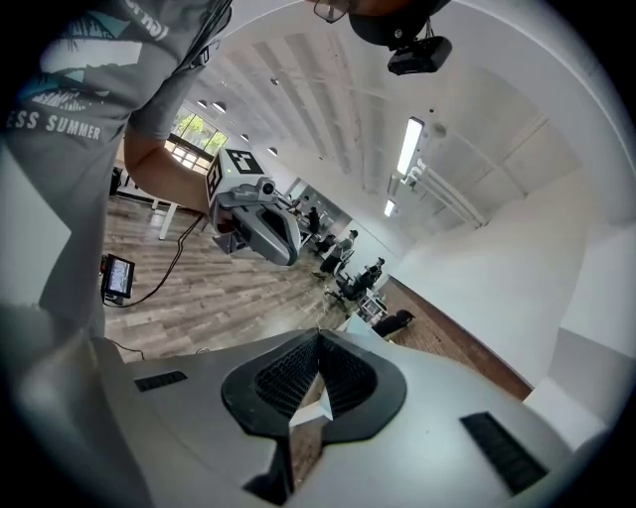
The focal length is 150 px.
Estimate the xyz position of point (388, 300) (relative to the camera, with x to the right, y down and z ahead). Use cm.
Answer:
(163.3, 104.3, 335.7)

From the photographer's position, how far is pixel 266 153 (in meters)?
5.750

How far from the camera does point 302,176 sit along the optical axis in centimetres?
568.1

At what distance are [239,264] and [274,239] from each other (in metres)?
2.230

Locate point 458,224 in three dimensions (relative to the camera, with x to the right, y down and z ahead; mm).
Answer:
(2769, -637, 2352)

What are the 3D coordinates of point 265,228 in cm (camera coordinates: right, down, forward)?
(-7.0, -3.6, 18.9)

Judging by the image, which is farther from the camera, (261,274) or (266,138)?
(266,138)

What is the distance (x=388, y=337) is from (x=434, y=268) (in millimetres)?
1364

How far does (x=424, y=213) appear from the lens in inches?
125.93

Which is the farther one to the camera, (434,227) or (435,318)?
(434,227)

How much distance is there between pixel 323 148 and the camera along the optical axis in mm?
5022

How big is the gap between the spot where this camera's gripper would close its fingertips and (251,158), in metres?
0.271

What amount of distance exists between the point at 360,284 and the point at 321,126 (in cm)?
468.0

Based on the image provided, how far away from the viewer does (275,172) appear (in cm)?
579.2

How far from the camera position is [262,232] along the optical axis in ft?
0.597

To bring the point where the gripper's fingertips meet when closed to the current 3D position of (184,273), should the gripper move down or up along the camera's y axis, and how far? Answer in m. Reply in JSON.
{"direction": "down", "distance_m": 0.121}

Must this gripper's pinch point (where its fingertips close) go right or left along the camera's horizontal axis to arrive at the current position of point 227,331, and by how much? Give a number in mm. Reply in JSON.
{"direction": "left", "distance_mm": 834}

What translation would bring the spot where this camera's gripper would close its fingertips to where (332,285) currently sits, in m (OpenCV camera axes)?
(0.372, 0.769, 4.149)

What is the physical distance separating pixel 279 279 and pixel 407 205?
3064 millimetres

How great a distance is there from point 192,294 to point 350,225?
523.7 cm

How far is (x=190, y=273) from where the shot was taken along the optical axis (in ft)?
4.323

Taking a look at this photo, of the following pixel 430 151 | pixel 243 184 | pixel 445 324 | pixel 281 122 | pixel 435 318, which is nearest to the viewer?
pixel 243 184

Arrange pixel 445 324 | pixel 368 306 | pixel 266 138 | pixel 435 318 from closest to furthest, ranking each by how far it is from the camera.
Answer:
pixel 445 324
pixel 435 318
pixel 368 306
pixel 266 138

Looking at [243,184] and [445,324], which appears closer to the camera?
[243,184]

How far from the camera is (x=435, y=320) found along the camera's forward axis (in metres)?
1.398

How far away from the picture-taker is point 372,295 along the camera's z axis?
3.035 m

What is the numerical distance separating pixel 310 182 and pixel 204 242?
4926 millimetres
